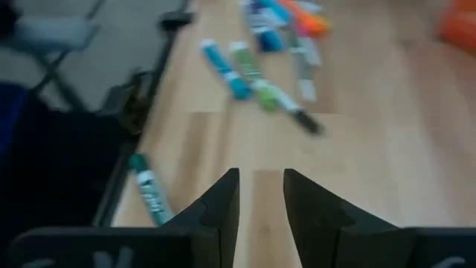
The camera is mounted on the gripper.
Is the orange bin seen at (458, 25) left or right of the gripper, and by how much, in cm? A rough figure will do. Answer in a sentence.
With respect to the gripper tips, the lateral displacement of the orange bin seen at (458, 25) is 25cm to the right.

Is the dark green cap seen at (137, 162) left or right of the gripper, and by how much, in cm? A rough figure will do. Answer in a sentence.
With respect to the gripper tips, the lateral displacement of the dark green cap seen at (137, 162) is 12cm to the left.

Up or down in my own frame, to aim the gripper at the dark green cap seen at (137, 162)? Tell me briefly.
Move the gripper down.

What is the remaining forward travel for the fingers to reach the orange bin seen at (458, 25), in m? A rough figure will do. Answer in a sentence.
Projected onto the approach axis, the distance from the fingertips to the orange bin seen at (458, 25) comes to 0.22m.

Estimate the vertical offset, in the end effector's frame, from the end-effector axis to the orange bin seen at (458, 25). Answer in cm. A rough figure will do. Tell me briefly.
Shift 8cm up.

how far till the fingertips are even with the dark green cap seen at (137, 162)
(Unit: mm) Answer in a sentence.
The fingertips would draw level with the dark green cap seen at (137, 162) after a forward move of 138mm.

